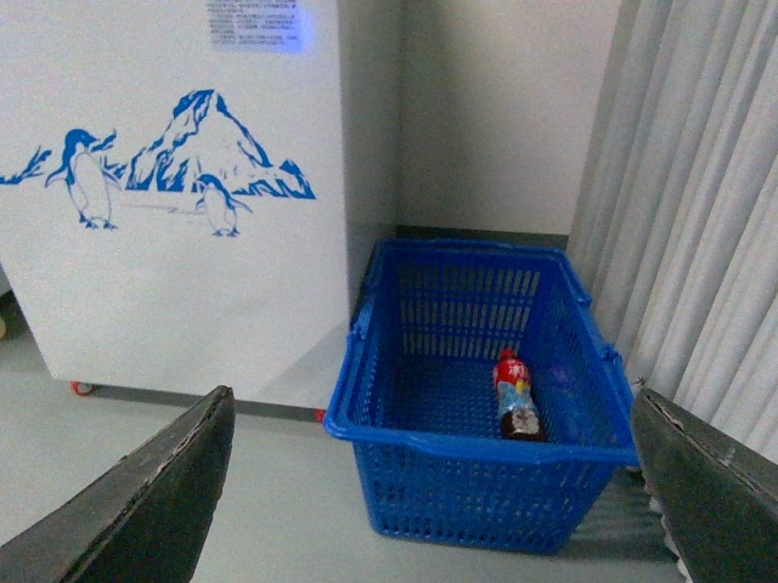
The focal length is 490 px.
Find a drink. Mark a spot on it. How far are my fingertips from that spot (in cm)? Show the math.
Where the fingertips would meet: at (427, 405), depth ≈ 10.0 cm
Drink: at (517, 394), depth ≈ 78.2 cm
Ahead = object depth − fingertip depth = 78.2 − 10.0 = 68.2 cm
Right of the fingertips ≈ 19.9 cm
Down from the fingertips ≈ 13.4 cm
Distance = √(ahead² + right² + down²) = √(68.2² + 19.9² + 13.4²) = 72.3 cm
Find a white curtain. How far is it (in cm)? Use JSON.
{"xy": [693, 207], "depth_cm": 57.7}
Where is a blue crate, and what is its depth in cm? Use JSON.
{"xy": [480, 487], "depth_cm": 57.1}
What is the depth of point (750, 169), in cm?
47.7
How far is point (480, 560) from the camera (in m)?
0.651
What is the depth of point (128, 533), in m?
0.066
